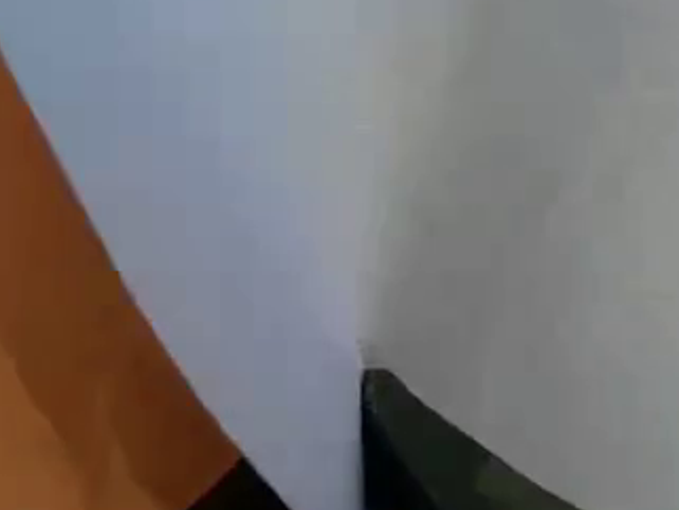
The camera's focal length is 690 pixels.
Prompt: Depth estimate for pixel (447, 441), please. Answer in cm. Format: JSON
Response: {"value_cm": 7.9}

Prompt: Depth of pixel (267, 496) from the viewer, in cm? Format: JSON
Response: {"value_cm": 6.4}

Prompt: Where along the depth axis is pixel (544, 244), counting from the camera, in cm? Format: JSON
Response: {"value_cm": 11.7}

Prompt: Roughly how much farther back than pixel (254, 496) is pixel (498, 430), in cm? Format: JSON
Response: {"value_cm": 5.4}

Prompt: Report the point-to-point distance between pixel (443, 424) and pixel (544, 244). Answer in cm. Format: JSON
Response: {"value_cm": 4.5}

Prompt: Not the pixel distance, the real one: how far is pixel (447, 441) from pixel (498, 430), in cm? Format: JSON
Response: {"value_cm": 4.2}

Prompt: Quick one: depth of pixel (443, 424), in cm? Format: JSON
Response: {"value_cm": 8.4}

